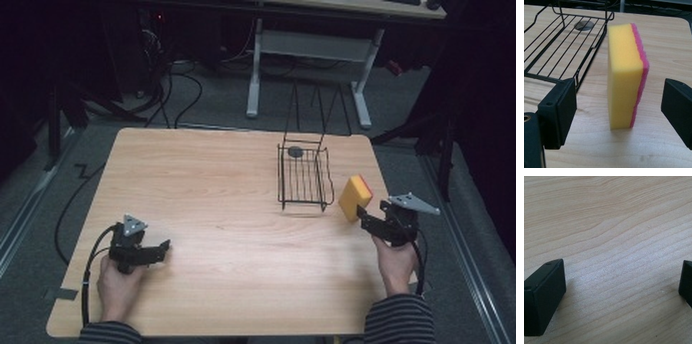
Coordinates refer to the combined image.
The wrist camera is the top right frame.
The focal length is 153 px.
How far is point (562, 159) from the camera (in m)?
0.177
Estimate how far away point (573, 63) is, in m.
0.286
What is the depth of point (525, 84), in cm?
25.1
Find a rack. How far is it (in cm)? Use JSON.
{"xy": [550, 49], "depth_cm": 31.5}
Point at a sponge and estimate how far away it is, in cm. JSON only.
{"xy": [627, 73], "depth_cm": 12.2}
